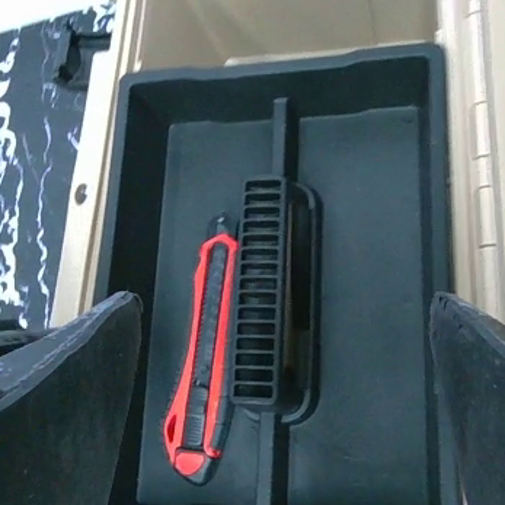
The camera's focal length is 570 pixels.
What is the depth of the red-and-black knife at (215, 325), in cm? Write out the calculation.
Actual size ≈ 14.6 cm
Opposite edges: (185, 477), (235, 232)
Apparent size = √((235 − 185)² + (477 − 232)²) = 250 px
Distance from the camera = focal length × actual size ÷ apparent size = 570 × 14.6 ÷ 250 = 33.3 cm
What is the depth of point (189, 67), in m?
0.357
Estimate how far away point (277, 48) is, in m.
0.534
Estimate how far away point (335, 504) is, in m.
0.311
